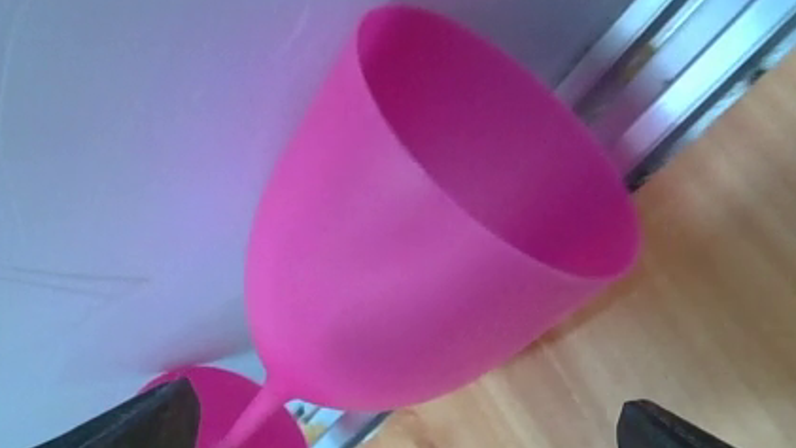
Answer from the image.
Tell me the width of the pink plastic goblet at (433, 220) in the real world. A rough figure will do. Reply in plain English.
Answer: I'd put it at 72 mm.
